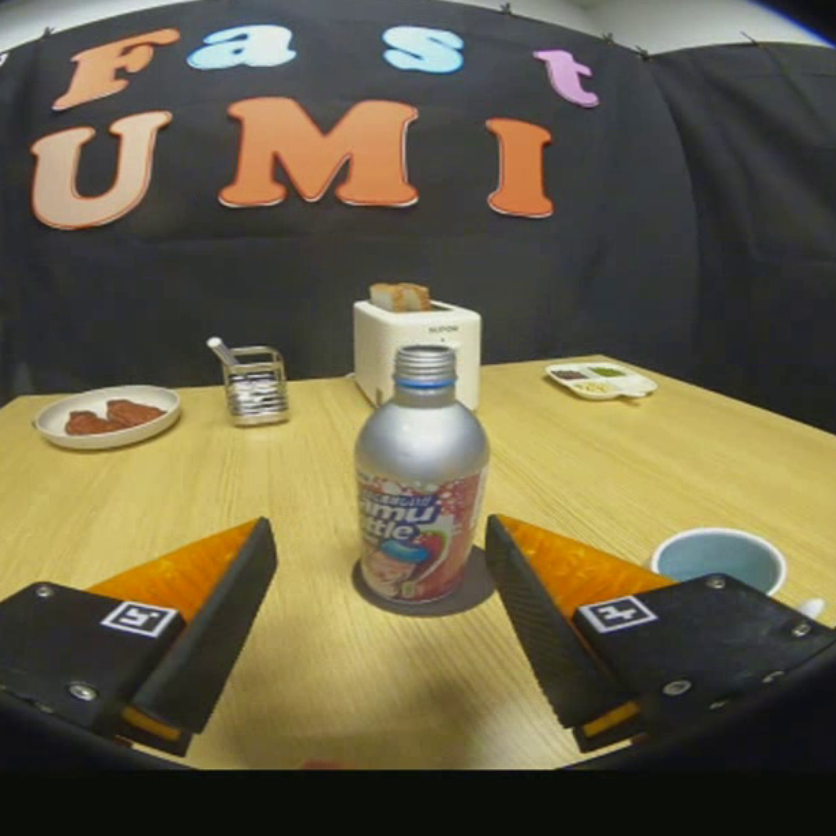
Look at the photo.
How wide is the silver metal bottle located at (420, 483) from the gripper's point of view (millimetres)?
60 mm
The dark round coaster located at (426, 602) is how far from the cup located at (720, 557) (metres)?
0.164 m
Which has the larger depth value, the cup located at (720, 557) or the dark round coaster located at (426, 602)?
the dark round coaster
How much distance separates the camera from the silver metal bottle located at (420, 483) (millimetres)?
189 mm
